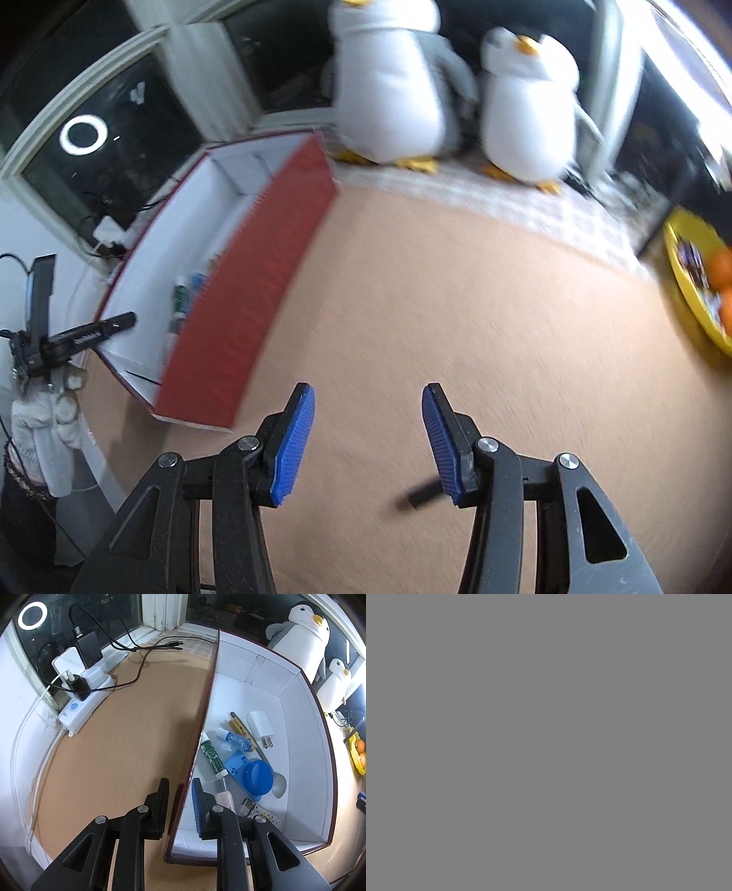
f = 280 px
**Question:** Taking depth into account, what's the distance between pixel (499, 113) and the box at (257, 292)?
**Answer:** 327 mm

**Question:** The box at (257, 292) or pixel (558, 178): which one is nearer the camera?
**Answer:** the box at (257, 292)

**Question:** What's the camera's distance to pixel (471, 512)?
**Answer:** 173 mm

